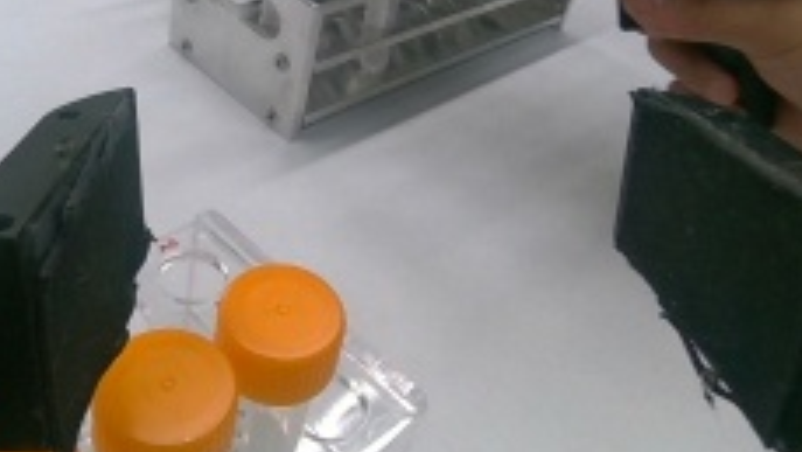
What's the grasp width for the orange cap seen at (x=281, y=313)?
I'd say 0.019 metres.
the depth at the orange cap seen at (x=281, y=313)?
Somewhere near 0.121 metres.
